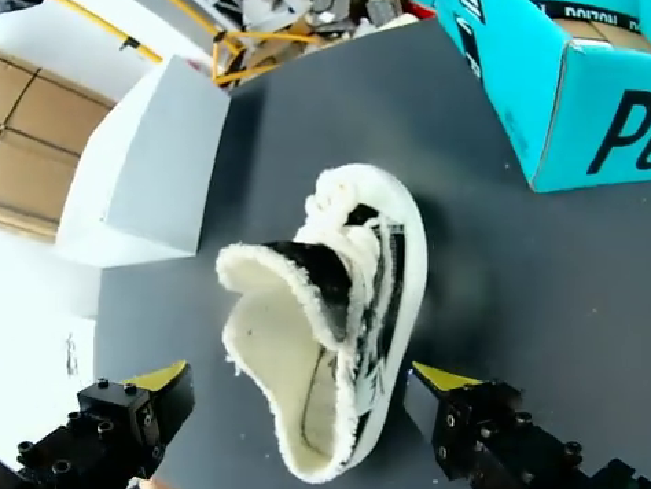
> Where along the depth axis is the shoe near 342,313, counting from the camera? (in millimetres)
144 mm
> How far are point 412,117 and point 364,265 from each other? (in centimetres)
19.3 cm
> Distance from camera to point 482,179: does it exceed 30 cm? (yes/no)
No
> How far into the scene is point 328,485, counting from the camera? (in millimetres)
203 mm
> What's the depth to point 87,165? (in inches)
18.2 in
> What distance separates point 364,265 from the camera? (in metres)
0.174 m
